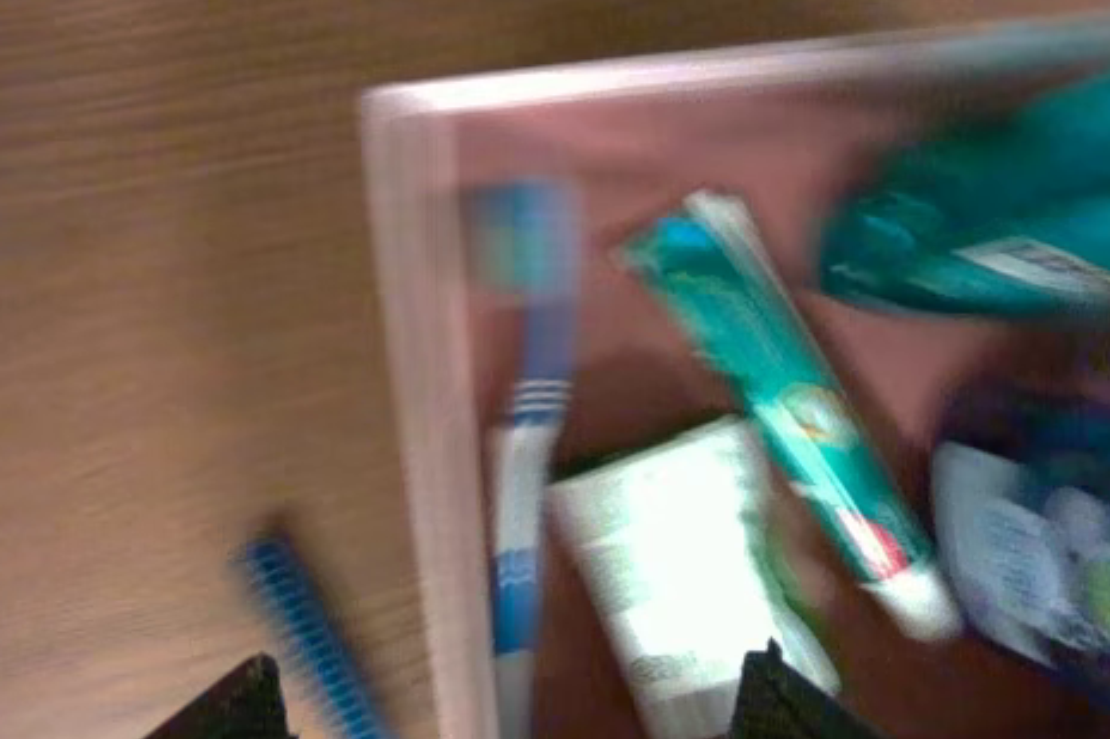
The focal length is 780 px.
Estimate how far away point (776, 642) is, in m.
0.213
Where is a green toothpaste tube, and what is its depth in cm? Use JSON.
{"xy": [697, 259], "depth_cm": 22.4}
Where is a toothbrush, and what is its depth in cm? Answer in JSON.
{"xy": [532, 214], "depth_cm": 23.2}
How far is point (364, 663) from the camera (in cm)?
24.3
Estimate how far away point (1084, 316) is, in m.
0.227
